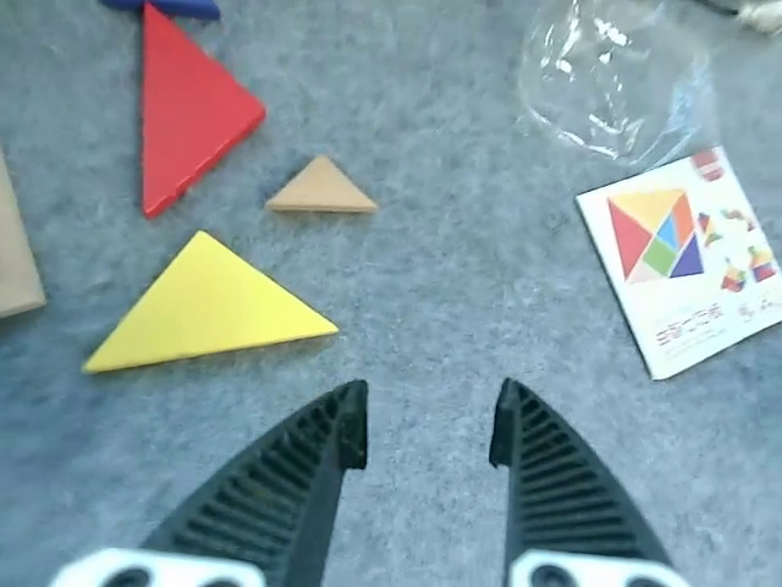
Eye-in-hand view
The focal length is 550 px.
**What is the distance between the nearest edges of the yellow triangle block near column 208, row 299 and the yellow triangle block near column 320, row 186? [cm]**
2.5

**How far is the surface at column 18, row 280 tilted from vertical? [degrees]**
56

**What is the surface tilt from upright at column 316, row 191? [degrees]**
89

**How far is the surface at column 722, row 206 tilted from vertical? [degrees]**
89

